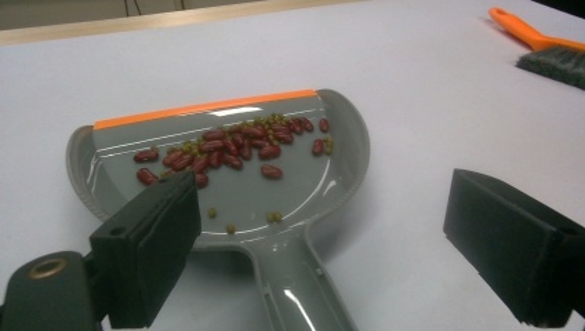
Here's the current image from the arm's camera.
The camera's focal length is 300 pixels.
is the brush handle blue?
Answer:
No, it's orange
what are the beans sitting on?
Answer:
The grey dustpan
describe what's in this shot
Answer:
A grey dustpan holding red beans and small green ones sits on a pale tabletop between two dark gripper fingers, with a brush off to the right.
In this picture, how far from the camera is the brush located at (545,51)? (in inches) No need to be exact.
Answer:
13 inches
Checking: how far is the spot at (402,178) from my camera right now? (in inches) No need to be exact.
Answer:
8 inches
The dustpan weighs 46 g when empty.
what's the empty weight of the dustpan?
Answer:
The dustpan weighs 46 g empty.
